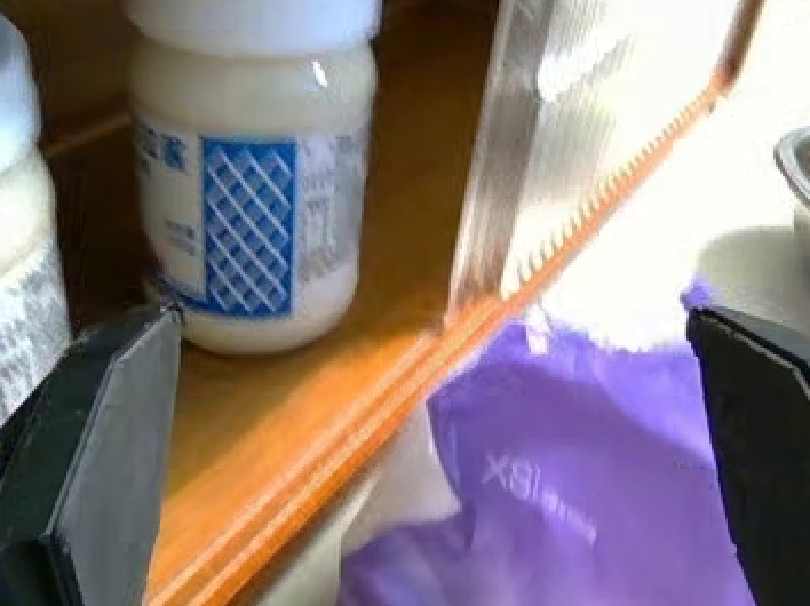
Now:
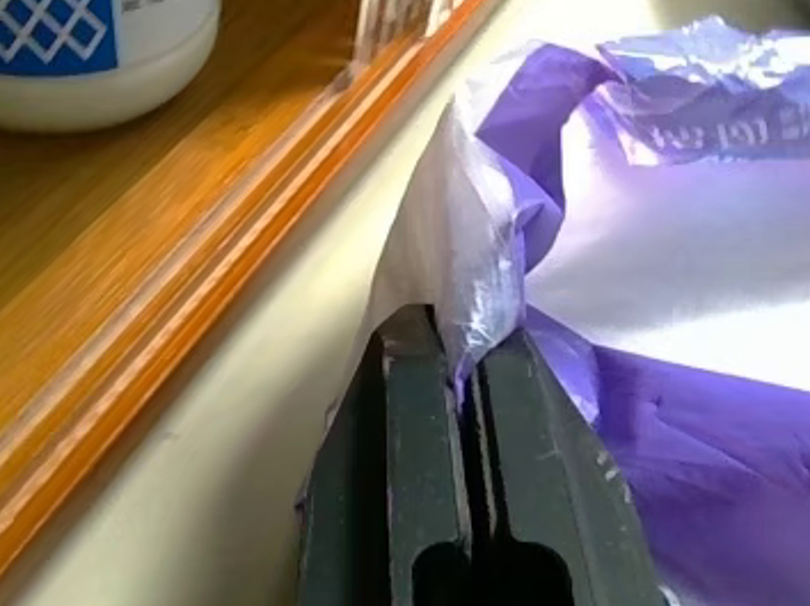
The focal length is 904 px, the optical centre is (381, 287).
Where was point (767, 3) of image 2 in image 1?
[782, 274]
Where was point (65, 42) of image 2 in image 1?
[262, 301]
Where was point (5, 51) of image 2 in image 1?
[226, 305]
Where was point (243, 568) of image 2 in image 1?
out of view
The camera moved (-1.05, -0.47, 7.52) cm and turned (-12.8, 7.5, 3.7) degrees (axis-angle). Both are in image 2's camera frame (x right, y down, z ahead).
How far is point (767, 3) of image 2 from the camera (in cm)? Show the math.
Same point in image 1: (782, 274)
Lens distortion: small
Corrected for the turn = (782, 274) rotated by (12.8, -7.5, -3.7) degrees = (649, 51)
Disparity in x = 649 - 767 = -118 px
Pixels from centre = 649 - 381 = 268 px
Depth = (focal length × move right - pixels from centre × move ahead) / disparity = (904 × (-1.05) - 268 × 7.52) / (-118) = (-949.2 - 2015.36) / (-118) = -2964.56 / (-118) = 25.1 cm
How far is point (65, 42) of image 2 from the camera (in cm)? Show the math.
Same point in image 1: (262, 301)
Lens distortion: small
Corrected for the turn = (262, 301) rotated by (12.8, -7.5, -3.7) degrees = (129, 106)
Disparity in x = 129 - 65 = 64 px
Pixels from centre = 129 - 381 = -252 px
Depth = (focal length × move right - pixels from centre × move ahead) / disparity = (904 × (-1.05) - (-252) × 7.52) / 64 = (-949.2 - (-1895.04)) / 64 = 945.84 / 64 = 14.8 cm
